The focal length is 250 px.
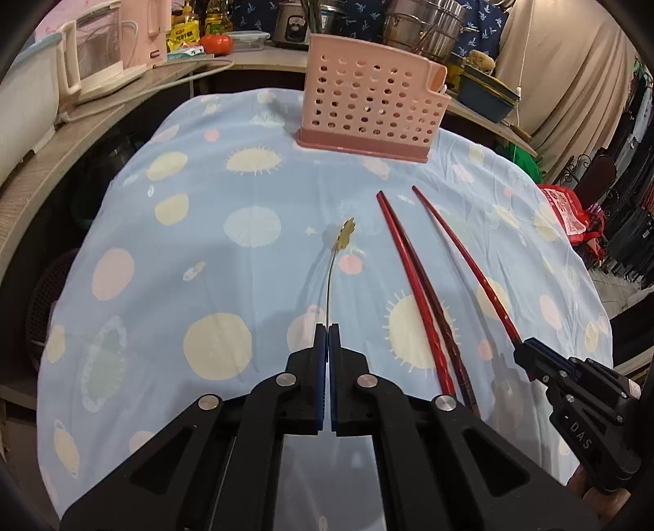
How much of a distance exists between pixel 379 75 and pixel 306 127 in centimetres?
11.1

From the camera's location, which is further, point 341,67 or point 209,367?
point 341,67

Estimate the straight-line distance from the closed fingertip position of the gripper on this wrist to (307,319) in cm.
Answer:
4.0

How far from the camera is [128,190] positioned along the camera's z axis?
8.10 inches

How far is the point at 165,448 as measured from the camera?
0.141ft

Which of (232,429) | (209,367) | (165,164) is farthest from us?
(165,164)

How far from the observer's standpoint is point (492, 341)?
180 millimetres

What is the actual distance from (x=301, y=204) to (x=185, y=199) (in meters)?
0.113

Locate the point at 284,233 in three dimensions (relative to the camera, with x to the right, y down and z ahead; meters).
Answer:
(-0.035, -0.026, 0.205)

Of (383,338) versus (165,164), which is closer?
(383,338)

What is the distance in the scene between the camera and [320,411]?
6.8cm

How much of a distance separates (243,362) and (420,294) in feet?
0.465

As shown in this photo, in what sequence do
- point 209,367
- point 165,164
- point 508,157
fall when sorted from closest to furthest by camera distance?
point 209,367 < point 165,164 < point 508,157

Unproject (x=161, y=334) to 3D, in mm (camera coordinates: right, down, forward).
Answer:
(-112, 47, 138)

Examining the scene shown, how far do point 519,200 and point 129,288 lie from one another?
0.515 m

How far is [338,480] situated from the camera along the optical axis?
0.354ft

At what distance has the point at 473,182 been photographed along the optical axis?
0.327 meters

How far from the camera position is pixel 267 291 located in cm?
17.4

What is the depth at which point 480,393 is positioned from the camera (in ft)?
0.498

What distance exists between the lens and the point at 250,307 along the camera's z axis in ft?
0.541

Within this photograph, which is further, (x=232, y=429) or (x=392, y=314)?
(x=392, y=314)

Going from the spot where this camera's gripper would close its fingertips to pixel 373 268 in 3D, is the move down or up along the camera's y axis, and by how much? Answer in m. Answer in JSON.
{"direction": "up", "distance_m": 0.032}

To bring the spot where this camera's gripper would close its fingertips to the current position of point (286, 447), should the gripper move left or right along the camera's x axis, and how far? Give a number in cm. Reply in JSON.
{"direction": "left", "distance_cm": 2.4}

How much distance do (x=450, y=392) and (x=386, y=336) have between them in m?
0.065

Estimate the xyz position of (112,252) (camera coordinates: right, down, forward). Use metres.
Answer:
(-0.188, -0.011, 0.160)

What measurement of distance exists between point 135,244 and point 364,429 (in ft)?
0.706

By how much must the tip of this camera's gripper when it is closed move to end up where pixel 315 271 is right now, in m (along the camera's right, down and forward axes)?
(-0.009, -0.030, 0.061)
